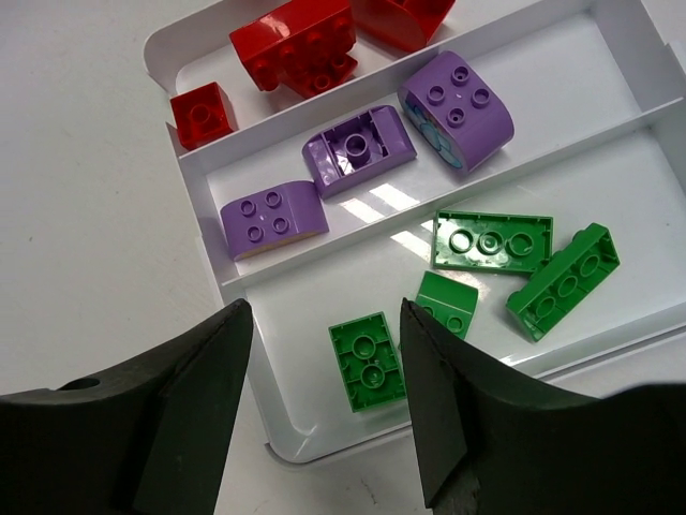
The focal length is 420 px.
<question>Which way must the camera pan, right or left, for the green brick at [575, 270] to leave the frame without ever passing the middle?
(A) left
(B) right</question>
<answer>A</answer>
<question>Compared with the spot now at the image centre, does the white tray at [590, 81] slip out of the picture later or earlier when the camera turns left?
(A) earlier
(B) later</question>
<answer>A</answer>
